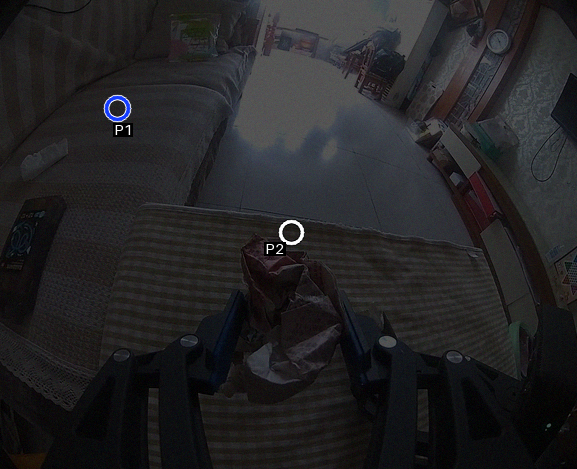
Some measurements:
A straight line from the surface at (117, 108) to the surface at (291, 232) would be twenty-two inches long.
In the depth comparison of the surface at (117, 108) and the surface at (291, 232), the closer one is the surface at (291, 232).
